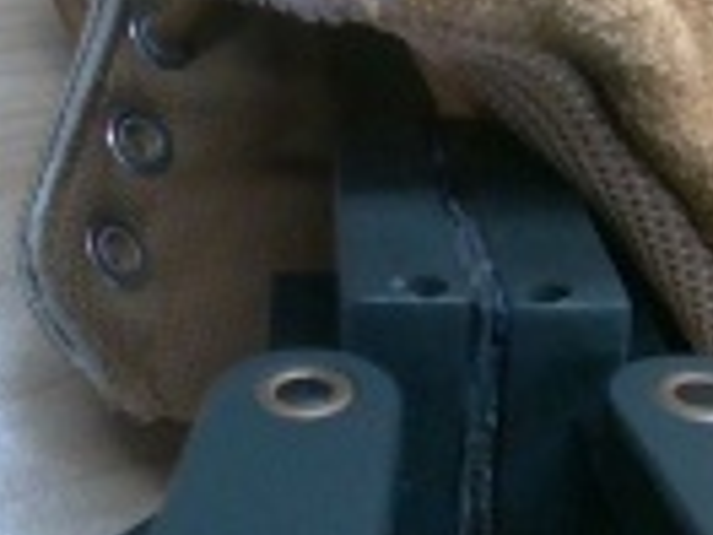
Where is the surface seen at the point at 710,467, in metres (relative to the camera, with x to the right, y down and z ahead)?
(0.021, 0.012, 0.070)

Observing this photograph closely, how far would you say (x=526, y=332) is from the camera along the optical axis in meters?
0.08

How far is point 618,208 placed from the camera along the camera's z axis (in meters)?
0.09

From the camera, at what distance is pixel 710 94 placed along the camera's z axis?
87 mm

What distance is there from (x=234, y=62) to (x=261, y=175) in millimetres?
13

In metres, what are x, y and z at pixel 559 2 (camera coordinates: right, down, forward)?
(0.015, -0.019, 0.084)

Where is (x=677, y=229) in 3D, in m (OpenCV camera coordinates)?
(0.025, -0.003, 0.091)

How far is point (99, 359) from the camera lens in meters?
0.13

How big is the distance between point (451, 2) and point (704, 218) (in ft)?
0.08

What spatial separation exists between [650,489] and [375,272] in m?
0.03

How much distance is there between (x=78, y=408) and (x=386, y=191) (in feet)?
0.24

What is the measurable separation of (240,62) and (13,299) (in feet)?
0.22

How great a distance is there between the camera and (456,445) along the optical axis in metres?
0.09

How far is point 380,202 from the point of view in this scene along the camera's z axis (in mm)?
94

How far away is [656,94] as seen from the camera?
8.6 cm

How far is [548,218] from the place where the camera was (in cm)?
9.2

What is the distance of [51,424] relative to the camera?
0.15 meters
